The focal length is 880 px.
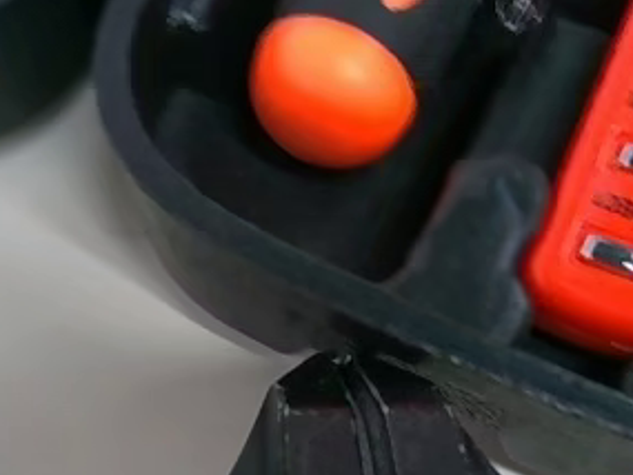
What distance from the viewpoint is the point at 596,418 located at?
0.080 m

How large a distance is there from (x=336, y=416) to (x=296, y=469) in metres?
0.010

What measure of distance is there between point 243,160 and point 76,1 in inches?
1.22

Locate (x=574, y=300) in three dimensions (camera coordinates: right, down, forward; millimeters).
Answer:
(28, 7, 97)

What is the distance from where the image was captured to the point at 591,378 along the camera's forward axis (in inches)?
3.96

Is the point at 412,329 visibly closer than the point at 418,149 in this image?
Yes

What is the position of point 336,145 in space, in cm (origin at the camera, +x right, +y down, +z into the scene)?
(0.2, -1.1, 11.3)

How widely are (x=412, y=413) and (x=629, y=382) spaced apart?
0.093ft

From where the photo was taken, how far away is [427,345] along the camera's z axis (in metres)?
0.086

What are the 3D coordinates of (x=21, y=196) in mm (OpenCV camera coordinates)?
(-42, -6, 123)

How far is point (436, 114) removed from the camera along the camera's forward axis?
0.408 feet

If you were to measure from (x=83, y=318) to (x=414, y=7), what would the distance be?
0.191 feet

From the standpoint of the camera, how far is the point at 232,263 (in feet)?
0.309

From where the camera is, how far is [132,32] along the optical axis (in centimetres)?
10.5

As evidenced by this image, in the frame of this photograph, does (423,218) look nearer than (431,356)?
No

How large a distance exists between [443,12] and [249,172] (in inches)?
1.26

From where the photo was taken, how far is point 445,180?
0.121 meters

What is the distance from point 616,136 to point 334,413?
2.07 inches

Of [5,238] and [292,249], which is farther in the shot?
[5,238]

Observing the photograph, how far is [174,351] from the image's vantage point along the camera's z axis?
4.42 inches

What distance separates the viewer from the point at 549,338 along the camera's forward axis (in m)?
0.100
